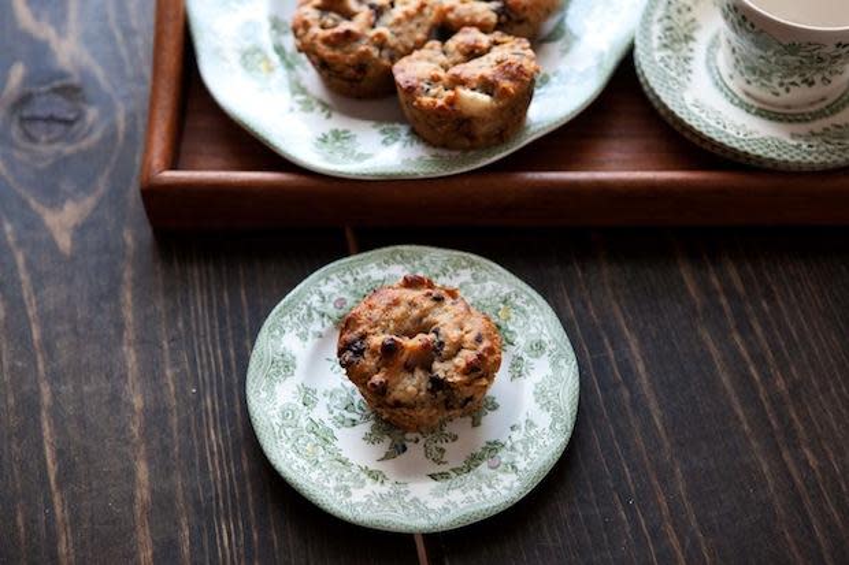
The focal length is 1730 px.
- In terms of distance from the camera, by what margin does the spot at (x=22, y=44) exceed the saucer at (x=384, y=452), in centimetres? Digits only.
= 16.4
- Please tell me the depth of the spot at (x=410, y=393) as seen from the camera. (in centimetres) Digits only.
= 78.0
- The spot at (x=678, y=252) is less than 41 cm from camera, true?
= No
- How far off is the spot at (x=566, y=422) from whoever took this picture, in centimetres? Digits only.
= 79.6
